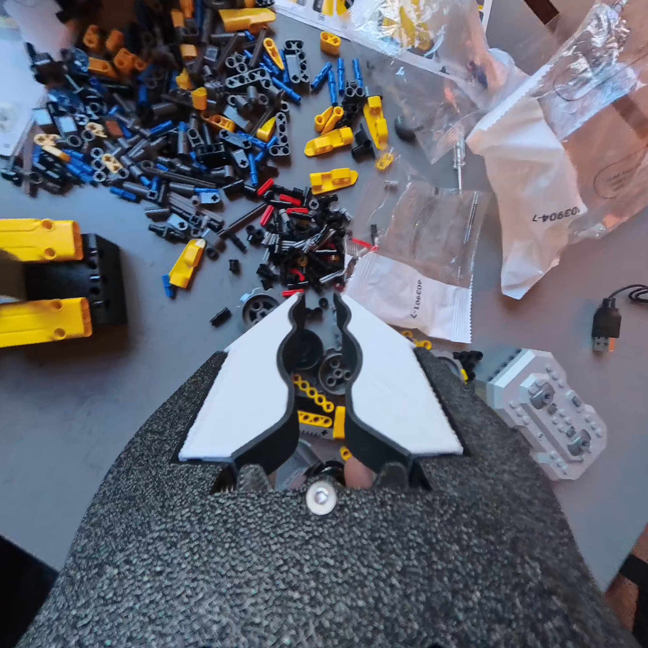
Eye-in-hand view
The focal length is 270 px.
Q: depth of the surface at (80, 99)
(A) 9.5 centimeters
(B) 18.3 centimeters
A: B
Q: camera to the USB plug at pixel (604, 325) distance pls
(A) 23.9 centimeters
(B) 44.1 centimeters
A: A
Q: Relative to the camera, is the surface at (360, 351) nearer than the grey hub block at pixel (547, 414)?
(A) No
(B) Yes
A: B
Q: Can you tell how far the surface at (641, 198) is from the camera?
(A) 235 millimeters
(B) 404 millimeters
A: A
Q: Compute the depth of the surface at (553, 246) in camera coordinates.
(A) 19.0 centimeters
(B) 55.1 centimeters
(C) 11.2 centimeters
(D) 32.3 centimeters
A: A
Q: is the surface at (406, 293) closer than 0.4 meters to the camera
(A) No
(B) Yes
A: B
